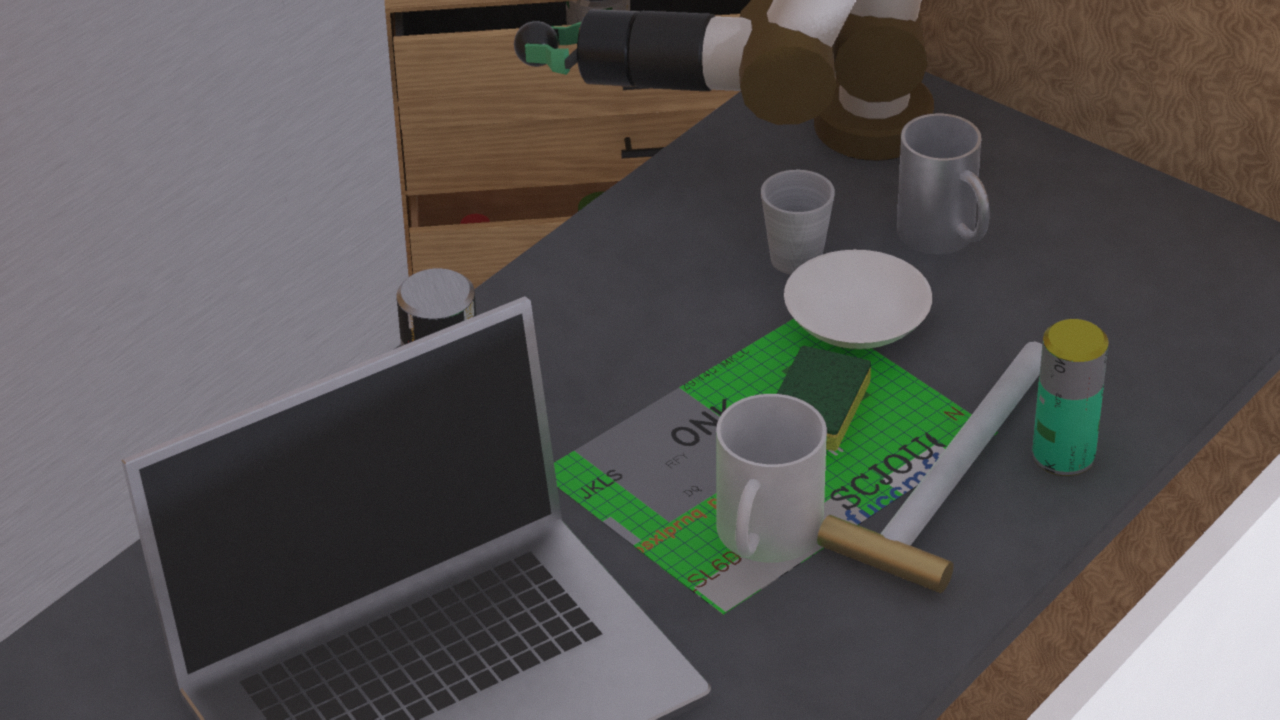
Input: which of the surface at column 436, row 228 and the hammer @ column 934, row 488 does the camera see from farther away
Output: Probably the surface at column 436, row 228.
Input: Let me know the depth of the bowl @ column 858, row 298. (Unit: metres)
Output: Estimated at 2.61 meters.
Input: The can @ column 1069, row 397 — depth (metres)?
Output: The depth is 2.37 meters.
